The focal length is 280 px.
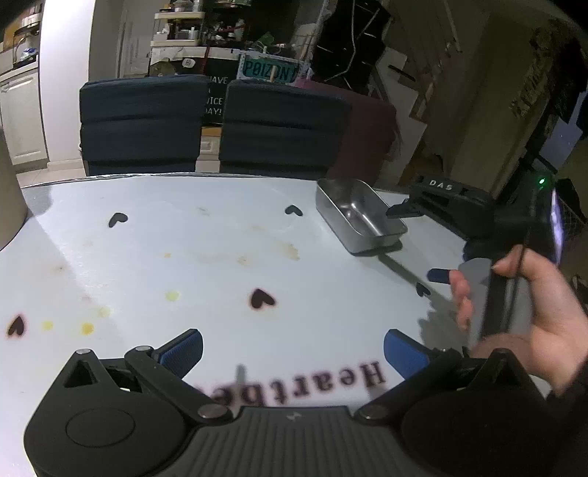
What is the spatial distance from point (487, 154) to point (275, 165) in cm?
245.9

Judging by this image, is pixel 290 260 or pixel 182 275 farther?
pixel 290 260

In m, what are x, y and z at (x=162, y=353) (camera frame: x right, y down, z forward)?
(-0.048, 0.032, 0.089)

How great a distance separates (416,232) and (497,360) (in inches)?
17.29

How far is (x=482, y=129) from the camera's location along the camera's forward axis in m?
2.013

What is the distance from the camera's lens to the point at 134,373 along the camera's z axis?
72mm

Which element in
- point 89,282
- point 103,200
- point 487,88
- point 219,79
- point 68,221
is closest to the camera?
point 89,282

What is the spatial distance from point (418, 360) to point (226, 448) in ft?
0.261

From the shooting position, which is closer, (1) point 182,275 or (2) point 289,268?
(1) point 182,275

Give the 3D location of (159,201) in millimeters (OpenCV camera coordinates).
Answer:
(-191, -93, 349)

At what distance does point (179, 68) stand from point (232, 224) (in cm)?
169.6

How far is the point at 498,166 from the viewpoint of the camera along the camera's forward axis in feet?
6.414

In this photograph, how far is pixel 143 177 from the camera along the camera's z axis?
37.8 centimetres

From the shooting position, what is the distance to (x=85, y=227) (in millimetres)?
284

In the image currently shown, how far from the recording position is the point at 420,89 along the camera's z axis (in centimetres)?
167.4

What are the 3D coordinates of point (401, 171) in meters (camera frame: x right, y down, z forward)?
(1.010, -0.911, 2.353)

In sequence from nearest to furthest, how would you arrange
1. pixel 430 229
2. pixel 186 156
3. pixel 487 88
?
pixel 430 229
pixel 186 156
pixel 487 88

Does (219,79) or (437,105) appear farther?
(437,105)

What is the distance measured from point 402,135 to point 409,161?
0.421 m

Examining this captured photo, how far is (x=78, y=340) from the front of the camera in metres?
0.198

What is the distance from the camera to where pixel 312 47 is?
1.325m

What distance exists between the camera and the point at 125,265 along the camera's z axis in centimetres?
26.9

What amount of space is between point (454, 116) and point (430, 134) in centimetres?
37.3
